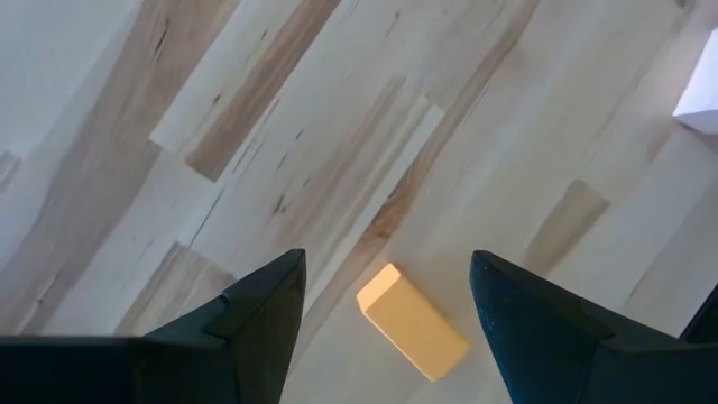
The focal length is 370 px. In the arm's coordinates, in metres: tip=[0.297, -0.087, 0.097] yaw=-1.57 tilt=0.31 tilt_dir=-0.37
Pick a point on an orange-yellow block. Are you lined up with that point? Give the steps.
Orange-yellow block: at (412, 321)
Where the gripper would land: (358, 226)
Offset right in the image ≈ 0.026 m
Offset up in the image ≈ -0.048 m
Image right, in the arm's axes = (cos(yaw), sin(yaw)) = (cos(-1.57), sin(-1.57)) = (0.001, -1.000)
Image up, in the arm's axes = (-sin(yaw), cos(yaw)) = (1.000, 0.001)
Move = offset right · image right + offset up · image up = 0.026 · (0.001, -1.000) + (-0.048) · (1.000, 0.001) = (-0.048, -0.026) m
Target = tip + move = (0.297, -0.087) + (-0.048, -0.026) = (0.249, -0.113) m
Length of the move = √((-0.048)² + (-0.026)²) = 0.055 m
Lined up (within 0.02 m)? 0.055 ≥ 0.02, so no
